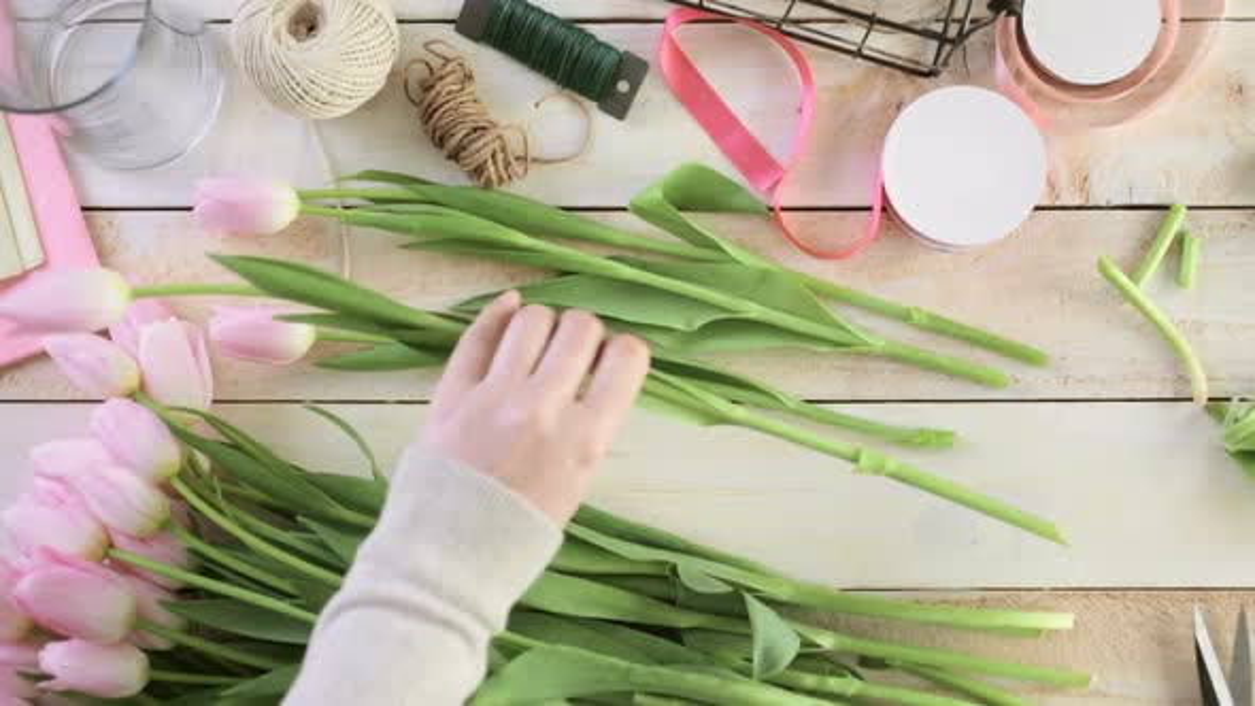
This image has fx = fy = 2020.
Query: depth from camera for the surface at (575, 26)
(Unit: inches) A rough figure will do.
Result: ~38 inches
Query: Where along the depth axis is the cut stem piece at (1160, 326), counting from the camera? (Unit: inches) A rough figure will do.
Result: ~38 inches
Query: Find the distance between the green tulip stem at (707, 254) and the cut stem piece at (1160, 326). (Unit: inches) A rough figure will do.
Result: ~9 inches
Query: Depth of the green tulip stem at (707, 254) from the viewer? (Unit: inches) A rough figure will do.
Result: ~37 inches
